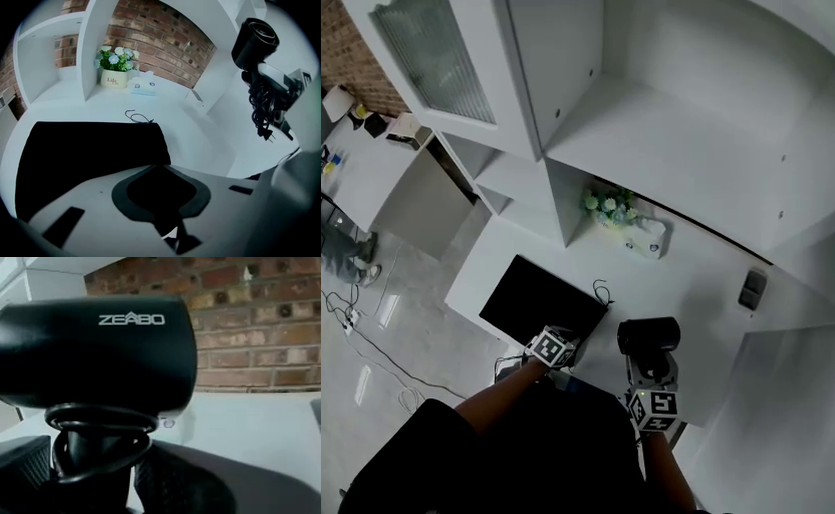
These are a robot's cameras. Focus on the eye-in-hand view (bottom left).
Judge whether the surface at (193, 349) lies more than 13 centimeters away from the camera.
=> Nope.
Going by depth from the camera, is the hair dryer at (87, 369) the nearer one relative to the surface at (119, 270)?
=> Yep.
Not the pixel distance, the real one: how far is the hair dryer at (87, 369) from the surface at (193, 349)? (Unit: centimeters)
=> 5.5 centimeters.
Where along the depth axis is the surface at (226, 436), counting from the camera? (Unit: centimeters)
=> 45.5 centimeters.
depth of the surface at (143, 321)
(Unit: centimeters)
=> 8.1 centimeters.
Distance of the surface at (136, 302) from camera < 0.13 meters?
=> Yep.
